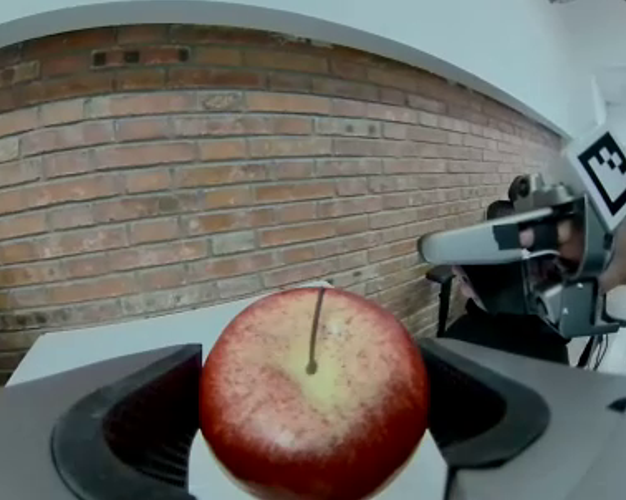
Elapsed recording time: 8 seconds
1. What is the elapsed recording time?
The elapsed recording time is 8 seconds.
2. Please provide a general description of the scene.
A red apple with a thin stem sits between the two dark-padded jaws of a gripper, above a white surface. A brick wall fills much of the background. On the right, a hand is holding another mechanical device bearing a black-and-white square marker, with a dark chair behind it.
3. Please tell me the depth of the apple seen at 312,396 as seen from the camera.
Maybe 2.7 inches.
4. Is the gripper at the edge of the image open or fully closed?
The gripper is partly open, with its two jaws on either side of an apple.
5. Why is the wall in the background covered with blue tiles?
It is made of reddish bricks, not blue tiles.
